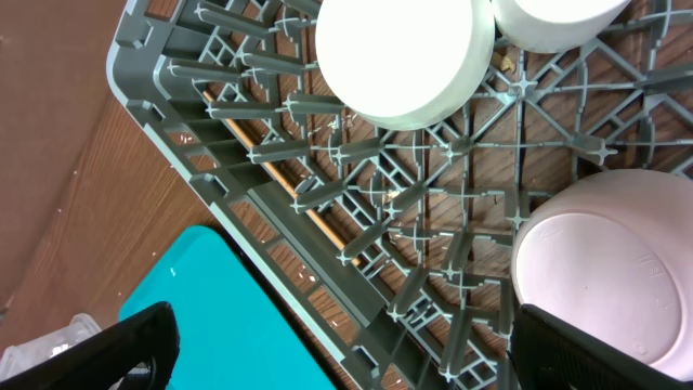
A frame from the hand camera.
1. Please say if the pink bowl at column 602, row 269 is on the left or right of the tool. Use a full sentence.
From the hand's current position, the pink bowl at column 602, row 269 is to the right.
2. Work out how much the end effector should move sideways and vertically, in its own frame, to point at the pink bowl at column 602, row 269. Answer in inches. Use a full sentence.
The alignment correction needed for the pink bowl at column 602, row 269 in the gripper's own frame is 5.2 inches to the right and 1.5 inches down.
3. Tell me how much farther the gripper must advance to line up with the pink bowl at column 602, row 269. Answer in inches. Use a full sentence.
Depth-wise, along the approach, the pink bowl at column 602, row 269 lies in front of the fingers by 2.9 inches.
